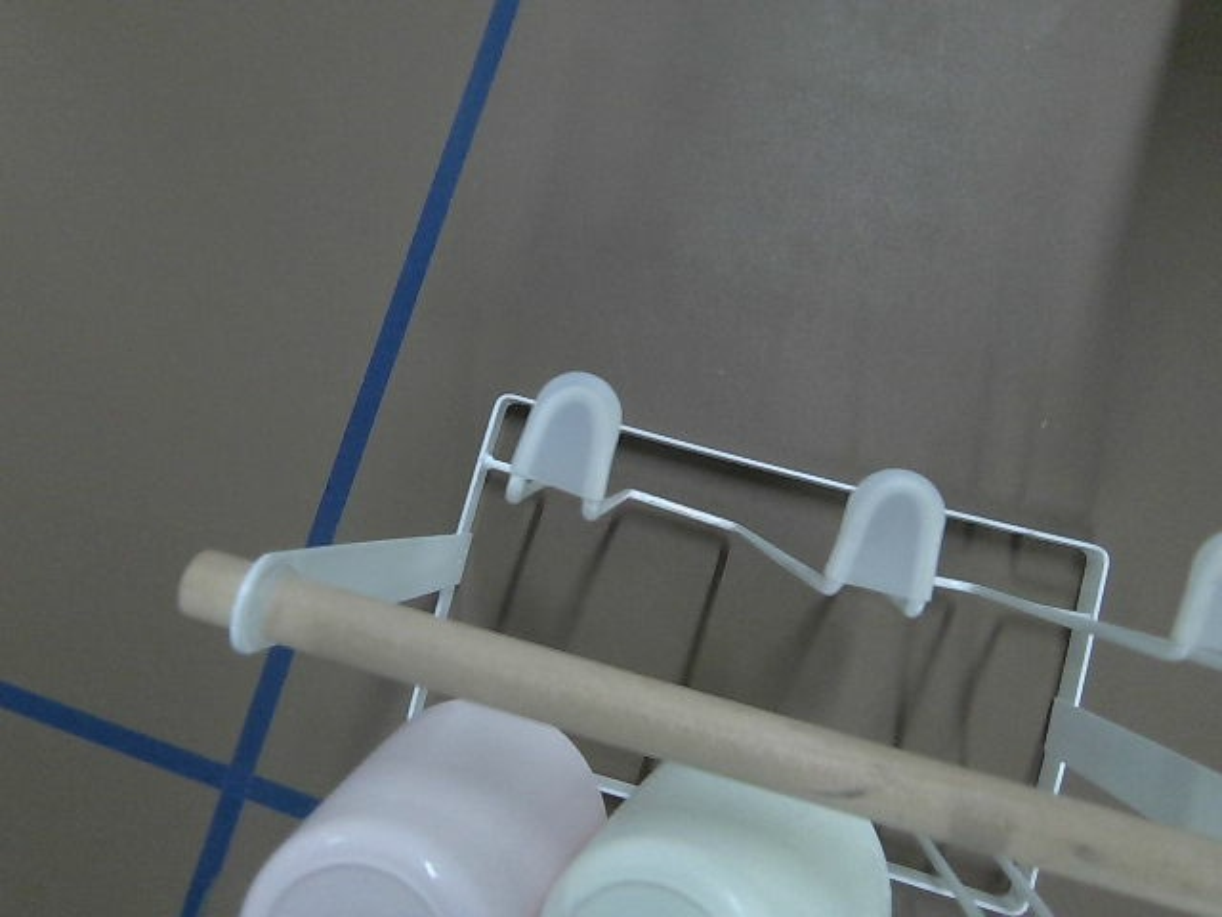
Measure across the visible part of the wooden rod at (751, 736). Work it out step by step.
True span ≈ 1.3 cm
Opposite edges: (739, 778), (759, 709)
Span in the image = √((759 − 739)² + (778 − 709)²) = 72 px
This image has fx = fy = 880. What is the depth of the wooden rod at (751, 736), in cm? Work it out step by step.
Distance = focal length × true span ÷ span in the image = 880 × 1.3 ÷ 72 = 15.9 cm
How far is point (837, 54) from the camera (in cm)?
34.7
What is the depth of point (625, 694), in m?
0.16
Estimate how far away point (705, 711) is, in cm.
16.3
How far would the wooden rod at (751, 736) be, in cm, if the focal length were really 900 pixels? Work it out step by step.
Distance = focal length × true span ÷ span in the image = 900 × 1.3 ÷ 72 = 16.2 cm
